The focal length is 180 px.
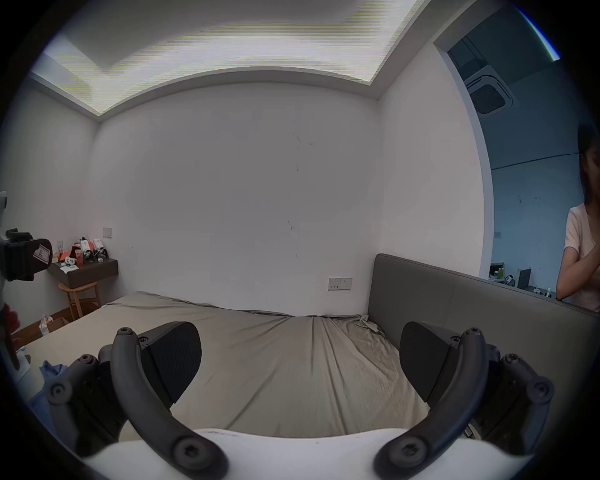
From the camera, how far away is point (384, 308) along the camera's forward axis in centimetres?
101.9

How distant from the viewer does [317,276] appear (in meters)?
1.246

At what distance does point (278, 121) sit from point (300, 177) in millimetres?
481

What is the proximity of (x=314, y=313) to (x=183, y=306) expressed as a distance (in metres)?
0.984

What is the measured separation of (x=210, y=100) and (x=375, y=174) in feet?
4.927

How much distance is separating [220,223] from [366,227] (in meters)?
1.047

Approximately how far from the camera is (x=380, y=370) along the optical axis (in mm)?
637

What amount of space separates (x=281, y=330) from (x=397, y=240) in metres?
0.934

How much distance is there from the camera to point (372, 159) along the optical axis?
1230mm

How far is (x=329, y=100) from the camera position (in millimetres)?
1171

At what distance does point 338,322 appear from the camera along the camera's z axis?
3.796 ft

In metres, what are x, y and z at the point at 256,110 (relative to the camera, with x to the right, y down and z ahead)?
(-0.340, -1.003, 1.125)

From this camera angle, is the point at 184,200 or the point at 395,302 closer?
the point at 395,302

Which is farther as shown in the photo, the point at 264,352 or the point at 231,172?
the point at 231,172

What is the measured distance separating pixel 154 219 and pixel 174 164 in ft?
1.516

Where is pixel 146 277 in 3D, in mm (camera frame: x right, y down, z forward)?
(-1305, 319, 1124)

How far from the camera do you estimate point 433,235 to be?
745 mm

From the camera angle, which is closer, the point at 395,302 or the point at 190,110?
the point at 395,302

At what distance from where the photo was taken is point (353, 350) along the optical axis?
32.23 inches

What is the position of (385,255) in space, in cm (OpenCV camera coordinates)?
(58.3, 10.6, 113.1)

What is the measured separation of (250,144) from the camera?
3.751 feet
